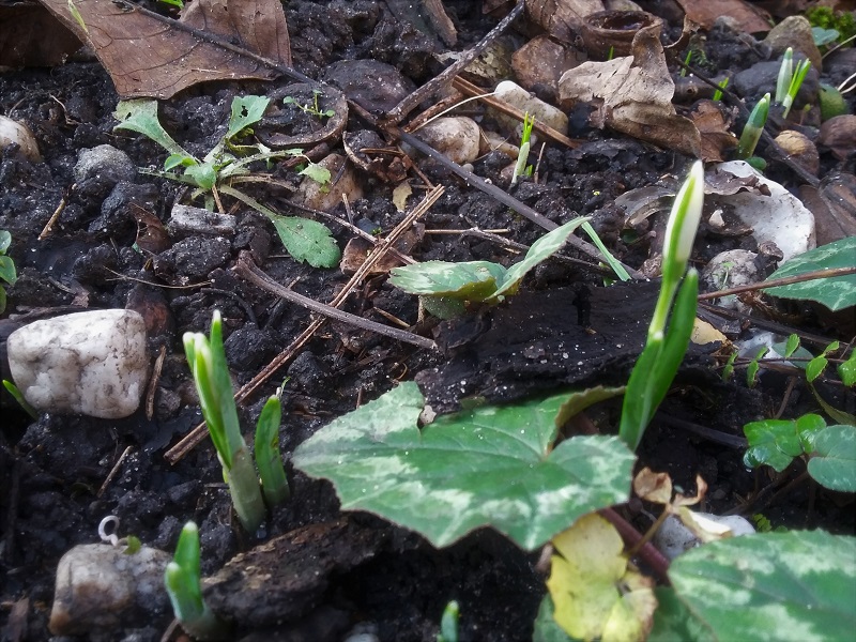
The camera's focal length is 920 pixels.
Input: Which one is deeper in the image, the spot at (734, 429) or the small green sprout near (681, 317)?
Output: spot at (734, 429)
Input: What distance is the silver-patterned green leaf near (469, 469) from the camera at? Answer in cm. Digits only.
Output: 20.3
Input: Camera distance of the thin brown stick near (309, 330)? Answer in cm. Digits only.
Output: 26.6
